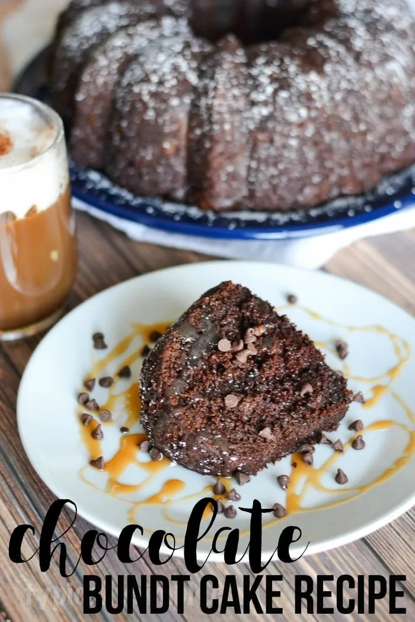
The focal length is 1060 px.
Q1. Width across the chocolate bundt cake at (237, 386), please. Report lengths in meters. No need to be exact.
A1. 0.10

